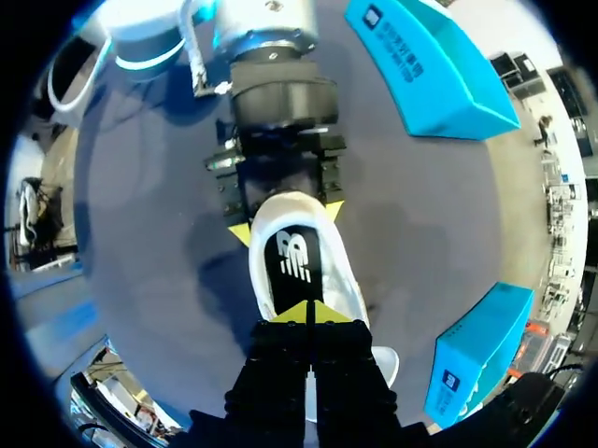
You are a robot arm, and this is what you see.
Which one is farther, camera-wise: the probably floppy insole seen at (292, 265) or the point at (389, 91)?

point at (389, 91)

Which one is farther, camera-wise: the point at (199, 236) or the point at (260, 277)?

point at (199, 236)

Which one is farther, camera-wise: the point at (266, 299) or the point at (394, 321)?

point at (394, 321)

